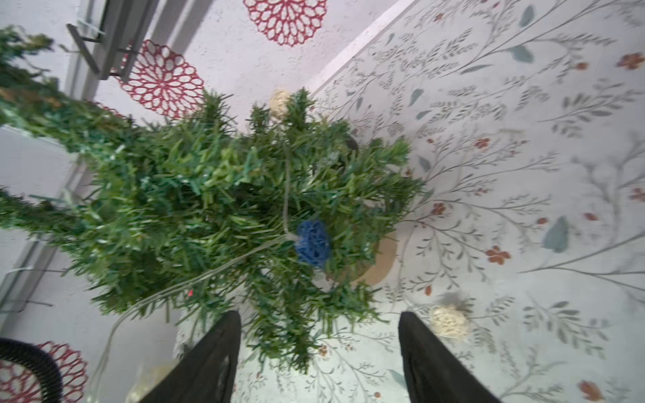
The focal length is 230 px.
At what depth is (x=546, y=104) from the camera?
246 millimetres

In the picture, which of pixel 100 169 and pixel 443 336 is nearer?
pixel 100 169

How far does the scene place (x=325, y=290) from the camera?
200mm

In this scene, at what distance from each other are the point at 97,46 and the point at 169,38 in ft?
0.450

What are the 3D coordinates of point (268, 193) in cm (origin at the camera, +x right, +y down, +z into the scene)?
(-4.4, -0.3, 19.5)

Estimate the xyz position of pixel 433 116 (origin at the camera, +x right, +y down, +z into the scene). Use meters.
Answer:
(0.168, -0.112, 0.334)

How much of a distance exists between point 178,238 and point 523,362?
308 mm

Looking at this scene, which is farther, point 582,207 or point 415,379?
point 582,207

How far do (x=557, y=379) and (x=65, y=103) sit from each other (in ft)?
1.301

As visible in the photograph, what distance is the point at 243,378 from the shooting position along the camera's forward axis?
43.5cm

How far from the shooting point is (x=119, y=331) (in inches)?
25.55

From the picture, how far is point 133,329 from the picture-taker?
67.2 centimetres

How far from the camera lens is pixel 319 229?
0.178 metres

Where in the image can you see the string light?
[286, 195]

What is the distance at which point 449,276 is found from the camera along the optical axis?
25.9 cm

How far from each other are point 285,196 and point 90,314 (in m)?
0.793

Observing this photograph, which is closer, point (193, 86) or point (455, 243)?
point (455, 243)

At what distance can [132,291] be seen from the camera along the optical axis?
0.521 ft

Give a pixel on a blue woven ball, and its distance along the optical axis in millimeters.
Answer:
[311,244], 171 millimeters
